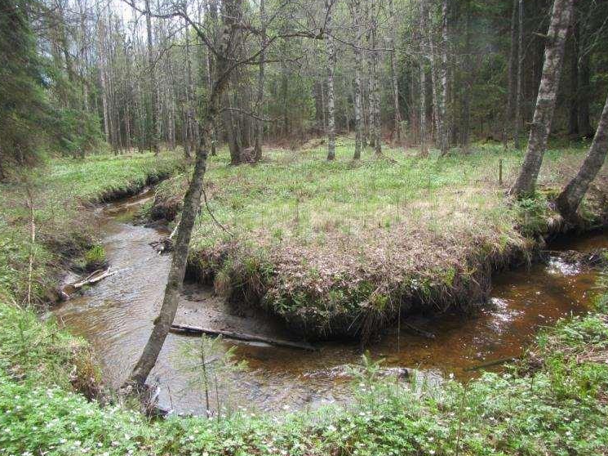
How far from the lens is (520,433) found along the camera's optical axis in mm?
3454

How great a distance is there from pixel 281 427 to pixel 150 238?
1010cm

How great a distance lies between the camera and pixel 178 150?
32.4 m

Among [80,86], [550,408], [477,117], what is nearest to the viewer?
[550,408]

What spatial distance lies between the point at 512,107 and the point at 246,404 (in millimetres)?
26643

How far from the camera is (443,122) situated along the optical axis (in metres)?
18.2

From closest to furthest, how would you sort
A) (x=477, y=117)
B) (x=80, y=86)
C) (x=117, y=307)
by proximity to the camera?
(x=117, y=307) → (x=80, y=86) → (x=477, y=117)

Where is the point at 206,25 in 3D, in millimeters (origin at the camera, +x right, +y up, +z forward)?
(-1362, 2834, 5305)

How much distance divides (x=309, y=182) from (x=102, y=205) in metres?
9.13

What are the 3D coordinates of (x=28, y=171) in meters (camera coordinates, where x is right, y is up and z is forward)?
(-11.86, 2.45, 16.36)

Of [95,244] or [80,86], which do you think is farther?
[80,86]

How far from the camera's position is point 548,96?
9618mm

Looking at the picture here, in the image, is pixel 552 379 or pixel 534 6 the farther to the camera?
pixel 534 6

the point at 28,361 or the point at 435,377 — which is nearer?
the point at 28,361

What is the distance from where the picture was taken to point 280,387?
221 inches

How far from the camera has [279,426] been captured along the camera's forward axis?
3.65m

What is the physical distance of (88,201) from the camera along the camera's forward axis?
1472cm

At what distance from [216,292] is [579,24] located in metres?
21.8

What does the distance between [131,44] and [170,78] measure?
27.8m

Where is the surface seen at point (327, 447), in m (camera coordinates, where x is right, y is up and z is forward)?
(0.21, -1.94, 3.37)

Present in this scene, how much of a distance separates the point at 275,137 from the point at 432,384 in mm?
36930

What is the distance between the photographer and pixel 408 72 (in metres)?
35.0

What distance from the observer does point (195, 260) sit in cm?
883
